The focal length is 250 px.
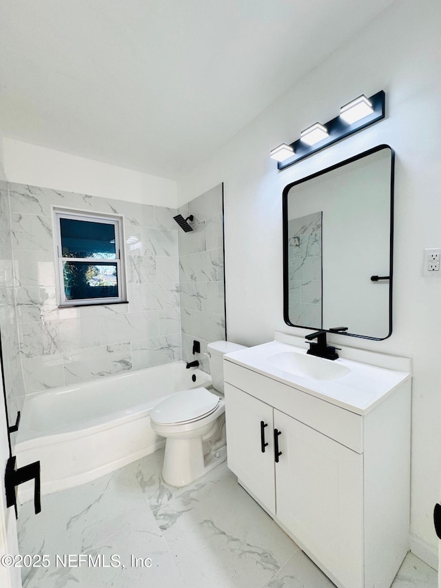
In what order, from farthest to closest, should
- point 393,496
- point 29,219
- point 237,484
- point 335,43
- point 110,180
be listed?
point 110,180 > point 29,219 > point 237,484 > point 335,43 > point 393,496

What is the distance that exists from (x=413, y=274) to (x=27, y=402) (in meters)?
2.75

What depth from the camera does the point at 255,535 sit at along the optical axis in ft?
4.07

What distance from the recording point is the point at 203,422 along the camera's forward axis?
5.14ft

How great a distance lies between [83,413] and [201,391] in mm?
1189

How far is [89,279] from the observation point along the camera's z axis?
7.98 feet

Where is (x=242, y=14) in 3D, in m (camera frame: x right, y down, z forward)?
(0.10, -1.24, 1.10)

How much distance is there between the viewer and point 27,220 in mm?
2053

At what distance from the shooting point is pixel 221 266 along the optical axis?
220 centimetres

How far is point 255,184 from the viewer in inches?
71.1

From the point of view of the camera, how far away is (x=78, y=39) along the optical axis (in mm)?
1191

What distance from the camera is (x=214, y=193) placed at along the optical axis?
7.29ft

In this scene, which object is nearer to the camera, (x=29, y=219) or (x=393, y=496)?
(x=393, y=496)

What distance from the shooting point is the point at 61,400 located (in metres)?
2.12

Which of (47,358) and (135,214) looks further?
(135,214)

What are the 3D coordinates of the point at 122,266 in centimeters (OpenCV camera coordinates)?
(-102, -29, 256)

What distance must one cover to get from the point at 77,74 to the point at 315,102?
4.42 feet

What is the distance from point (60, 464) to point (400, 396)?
1974mm

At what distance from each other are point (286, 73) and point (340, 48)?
0.28 meters

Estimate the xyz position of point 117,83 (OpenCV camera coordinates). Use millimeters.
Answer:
(-604, -1237, 1442)

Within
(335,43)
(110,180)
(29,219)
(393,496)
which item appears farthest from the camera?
(110,180)

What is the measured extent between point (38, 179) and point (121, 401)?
211cm

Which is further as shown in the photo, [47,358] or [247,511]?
[47,358]
